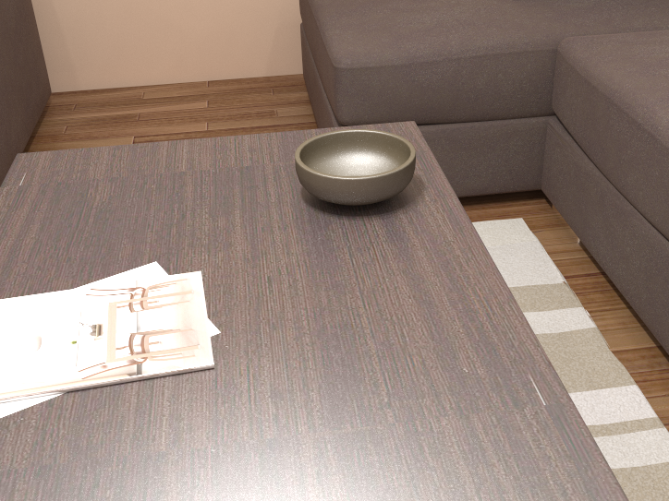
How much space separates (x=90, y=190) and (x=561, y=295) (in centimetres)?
126

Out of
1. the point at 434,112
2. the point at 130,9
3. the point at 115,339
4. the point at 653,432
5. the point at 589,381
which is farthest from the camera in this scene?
the point at 130,9

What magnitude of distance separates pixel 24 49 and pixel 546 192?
6.61 feet

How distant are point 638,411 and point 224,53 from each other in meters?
2.60

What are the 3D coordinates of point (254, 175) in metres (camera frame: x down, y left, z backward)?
(-0.15, 0.16, -1.60)

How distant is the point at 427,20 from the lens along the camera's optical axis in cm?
248

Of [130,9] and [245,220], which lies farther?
[130,9]

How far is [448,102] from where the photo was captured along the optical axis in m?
2.41

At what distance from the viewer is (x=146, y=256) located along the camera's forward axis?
135 cm

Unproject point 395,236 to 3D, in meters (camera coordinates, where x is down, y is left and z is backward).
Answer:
(-0.02, -0.10, -1.38)

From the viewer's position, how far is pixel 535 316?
2.11 m

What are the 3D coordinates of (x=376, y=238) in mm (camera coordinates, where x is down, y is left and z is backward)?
(-20, -71, -1375)

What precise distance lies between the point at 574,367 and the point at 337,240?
84cm

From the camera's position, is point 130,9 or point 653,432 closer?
point 653,432

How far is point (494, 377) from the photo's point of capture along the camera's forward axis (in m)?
1.06

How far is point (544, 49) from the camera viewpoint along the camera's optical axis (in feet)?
7.78

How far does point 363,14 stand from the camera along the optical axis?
8.47 ft

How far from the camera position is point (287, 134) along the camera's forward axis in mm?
1777

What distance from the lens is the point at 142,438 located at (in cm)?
98

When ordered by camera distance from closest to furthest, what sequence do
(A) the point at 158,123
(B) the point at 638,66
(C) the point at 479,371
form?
(C) the point at 479,371
(B) the point at 638,66
(A) the point at 158,123

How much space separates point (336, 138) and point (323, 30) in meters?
1.12

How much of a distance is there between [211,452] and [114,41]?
3055 millimetres

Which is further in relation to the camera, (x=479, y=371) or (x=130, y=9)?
(x=130, y=9)
